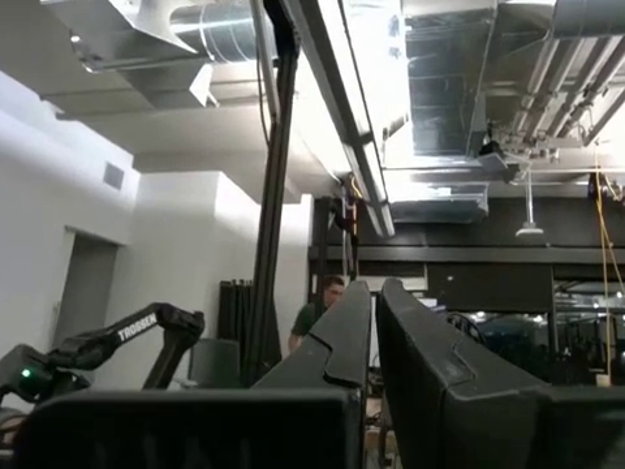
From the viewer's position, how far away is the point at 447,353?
0.067 meters

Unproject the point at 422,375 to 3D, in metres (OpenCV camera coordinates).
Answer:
(0.018, 0.023, 0.067)

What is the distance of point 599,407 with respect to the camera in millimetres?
34

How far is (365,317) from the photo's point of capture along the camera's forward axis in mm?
82

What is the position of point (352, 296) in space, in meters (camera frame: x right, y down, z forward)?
(0.009, 0.013, 0.091)

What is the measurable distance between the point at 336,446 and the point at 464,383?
2.9cm

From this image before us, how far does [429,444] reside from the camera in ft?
0.215

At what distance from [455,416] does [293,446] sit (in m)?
0.028

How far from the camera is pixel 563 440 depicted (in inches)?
1.37

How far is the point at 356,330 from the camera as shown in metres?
0.077

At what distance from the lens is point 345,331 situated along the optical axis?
76mm

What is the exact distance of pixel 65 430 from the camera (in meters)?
0.037

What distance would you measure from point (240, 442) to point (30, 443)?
0.060 feet

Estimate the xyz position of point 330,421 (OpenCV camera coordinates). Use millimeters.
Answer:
(2, 16, 36)

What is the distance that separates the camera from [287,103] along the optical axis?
1.079 metres
